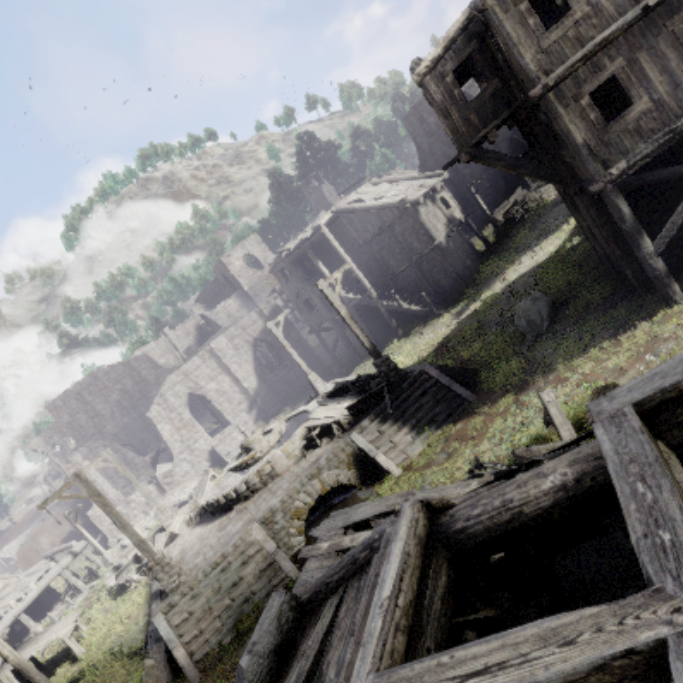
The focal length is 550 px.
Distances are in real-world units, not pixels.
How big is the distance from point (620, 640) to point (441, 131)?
1843 inches

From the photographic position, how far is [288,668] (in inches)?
231

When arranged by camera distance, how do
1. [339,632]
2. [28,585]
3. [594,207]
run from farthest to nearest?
[28,585], [594,207], [339,632]

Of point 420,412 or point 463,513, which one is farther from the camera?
point 420,412

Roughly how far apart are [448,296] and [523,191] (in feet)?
36.4

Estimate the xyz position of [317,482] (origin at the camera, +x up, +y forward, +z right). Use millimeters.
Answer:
(-4688, 18017, -756)

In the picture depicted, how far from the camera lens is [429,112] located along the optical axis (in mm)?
45088

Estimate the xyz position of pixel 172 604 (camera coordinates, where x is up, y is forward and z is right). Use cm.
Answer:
(-787, 1630, -499)

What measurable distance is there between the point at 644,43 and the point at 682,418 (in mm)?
12166

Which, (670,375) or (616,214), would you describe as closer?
(670,375)

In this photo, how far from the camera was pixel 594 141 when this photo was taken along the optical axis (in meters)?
14.0

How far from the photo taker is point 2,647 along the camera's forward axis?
67.0ft

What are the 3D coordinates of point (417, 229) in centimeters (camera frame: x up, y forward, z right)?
(701, 3504, 488)

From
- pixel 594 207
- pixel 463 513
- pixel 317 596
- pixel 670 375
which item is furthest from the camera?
pixel 594 207

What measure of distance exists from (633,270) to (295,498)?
12.7 meters

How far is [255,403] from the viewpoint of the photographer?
144 ft

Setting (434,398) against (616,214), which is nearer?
(616,214)

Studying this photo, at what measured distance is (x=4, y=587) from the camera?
3328 cm

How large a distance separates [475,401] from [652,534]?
15.0m

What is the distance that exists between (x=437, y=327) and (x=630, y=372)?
19284 millimetres

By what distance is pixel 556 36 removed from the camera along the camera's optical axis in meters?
13.6

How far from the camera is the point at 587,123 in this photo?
13898 mm

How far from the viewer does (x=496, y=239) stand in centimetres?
3888
